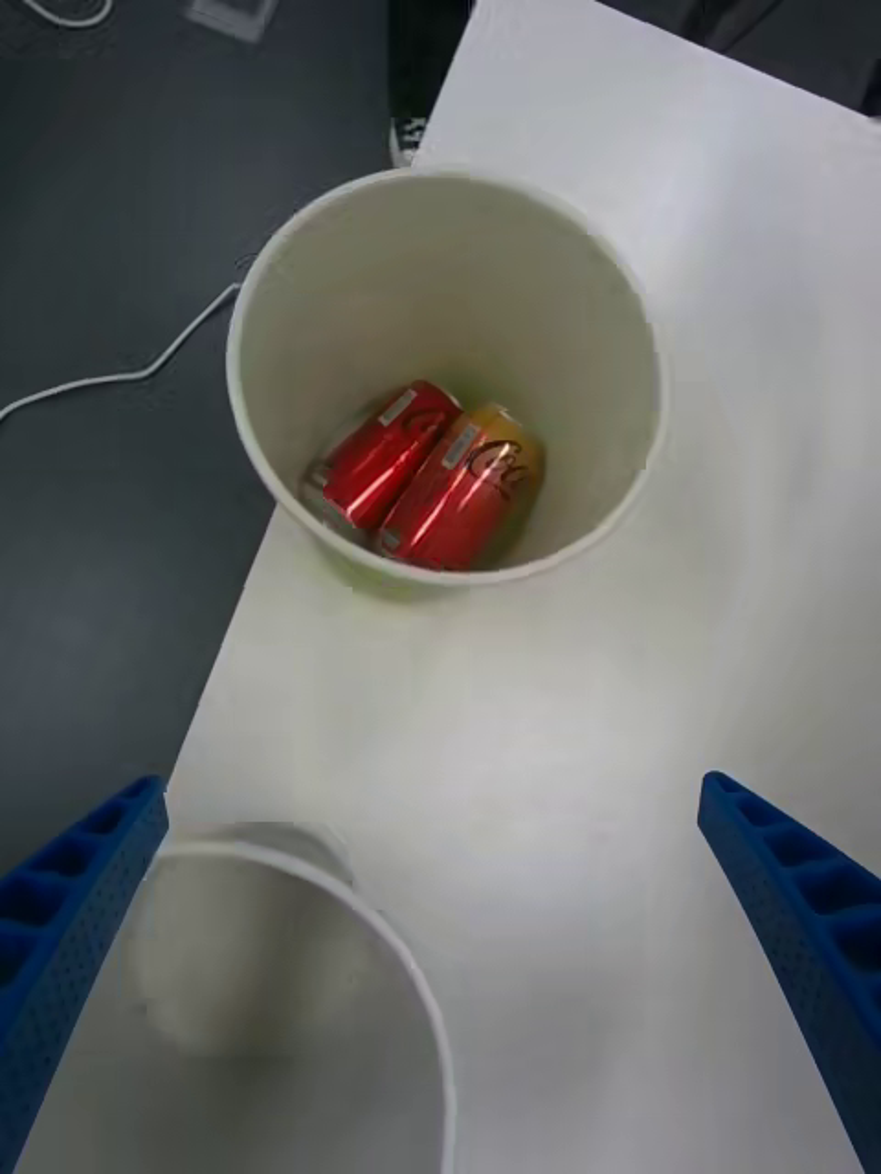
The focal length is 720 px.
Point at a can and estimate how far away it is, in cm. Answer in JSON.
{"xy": [481, 470], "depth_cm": 44.2}
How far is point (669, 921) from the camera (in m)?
0.534
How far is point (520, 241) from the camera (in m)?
0.368
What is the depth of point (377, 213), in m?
0.353
